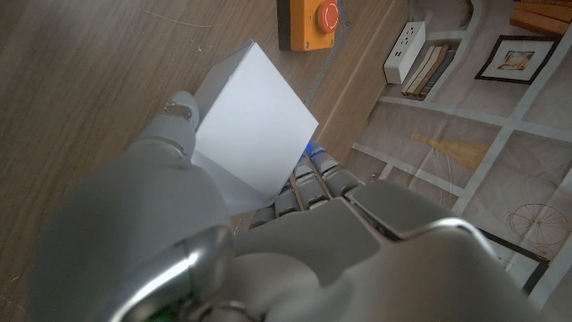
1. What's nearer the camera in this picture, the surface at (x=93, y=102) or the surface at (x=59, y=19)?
Of the two, the surface at (x=93, y=102) and the surface at (x=59, y=19), the one nearest the camera is the surface at (x=59, y=19).
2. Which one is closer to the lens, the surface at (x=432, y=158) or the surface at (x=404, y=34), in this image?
Between the surface at (x=432, y=158) and the surface at (x=404, y=34), the lens is nearest to the surface at (x=432, y=158).
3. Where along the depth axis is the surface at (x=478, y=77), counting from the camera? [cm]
The estimated depth of the surface at (x=478, y=77) from the camera is 46.8 cm.
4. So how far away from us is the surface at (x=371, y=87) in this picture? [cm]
The distance between the lens and the surface at (x=371, y=87) is 56.7 cm.
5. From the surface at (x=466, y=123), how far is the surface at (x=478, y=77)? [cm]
Measured in 3D, the distance from the surface at (x=466, y=123) to the surface at (x=478, y=77) is 11.3 cm.
